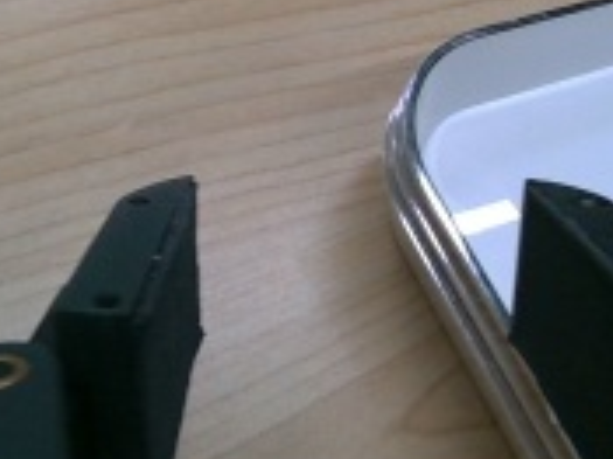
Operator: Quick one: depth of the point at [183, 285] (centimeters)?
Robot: approx. 9.3 cm
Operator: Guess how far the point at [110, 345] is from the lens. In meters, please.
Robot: approx. 0.073 m
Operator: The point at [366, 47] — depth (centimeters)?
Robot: approx. 19.0 cm
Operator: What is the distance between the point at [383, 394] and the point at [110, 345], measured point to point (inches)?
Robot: approx. 3.4 in
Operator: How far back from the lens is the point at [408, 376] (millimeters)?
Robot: approx. 152 mm
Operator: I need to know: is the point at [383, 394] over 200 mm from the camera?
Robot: no
